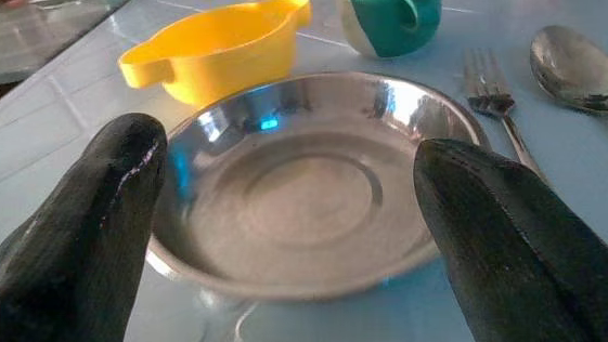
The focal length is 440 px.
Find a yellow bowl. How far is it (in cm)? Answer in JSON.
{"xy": [223, 57], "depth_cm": 27.6}
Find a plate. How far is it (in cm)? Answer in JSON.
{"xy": [288, 204], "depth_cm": 22.5}
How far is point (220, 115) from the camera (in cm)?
26.7
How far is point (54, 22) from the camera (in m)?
0.80
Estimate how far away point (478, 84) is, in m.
0.28
